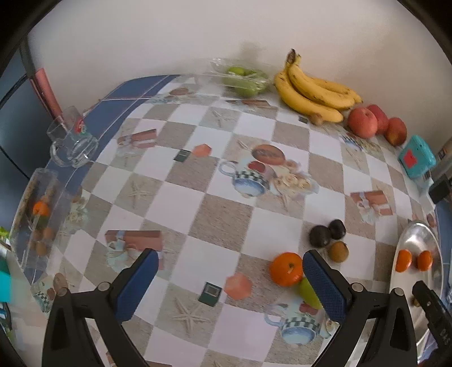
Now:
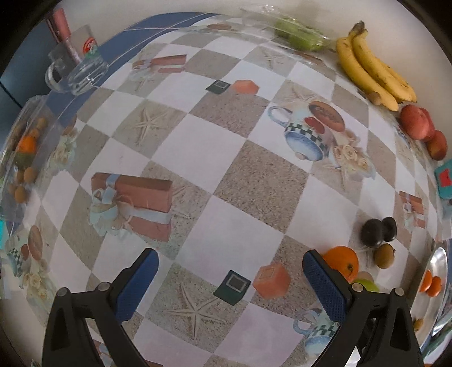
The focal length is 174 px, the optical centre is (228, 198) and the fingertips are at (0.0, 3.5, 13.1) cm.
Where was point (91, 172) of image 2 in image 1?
[104, 230]
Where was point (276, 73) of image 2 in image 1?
[224, 130]
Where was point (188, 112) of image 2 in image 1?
[164, 181]
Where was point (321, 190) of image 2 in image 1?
[266, 216]
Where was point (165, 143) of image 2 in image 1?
[152, 205]
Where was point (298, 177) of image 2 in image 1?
[245, 211]
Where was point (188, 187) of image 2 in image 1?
[171, 232]
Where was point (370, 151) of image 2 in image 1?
[312, 170]
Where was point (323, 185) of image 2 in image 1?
[267, 212]
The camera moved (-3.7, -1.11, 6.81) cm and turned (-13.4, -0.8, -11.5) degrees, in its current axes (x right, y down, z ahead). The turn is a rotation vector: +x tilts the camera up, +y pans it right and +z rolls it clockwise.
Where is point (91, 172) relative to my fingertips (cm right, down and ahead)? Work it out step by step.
Match in image 1: (104, 230)
Lens distortion: too large to triangulate
Estimated depth ≈ 13.7 cm
Right of the camera ≈ -14.2 cm
Down from the camera ≈ -2.7 cm
From the fingertips = (right, down, depth) - fingertips = (-14.2, -2.7, 13.7) - (0.0, 3.5, 13.1) = (-14.2, -6.2, 0.6) cm
Would the fingertips close on that exact spot? no
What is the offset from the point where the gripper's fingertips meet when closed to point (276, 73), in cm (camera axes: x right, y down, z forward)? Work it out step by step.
Match in image 1: (224, 130)
Lens distortion: too large to triangulate
Estimated depth ≈ 18.0 cm
Right of the camera ≈ 6.3 cm
Down from the camera ≈ -16.7 cm
From the fingertips = (right, down, depth) - fingertips = (6.3, -16.7, 18.0) - (0.0, 3.5, 13.1) = (6.3, -20.2, 4.9) cm
Would the fingertips close on that exact spot? no
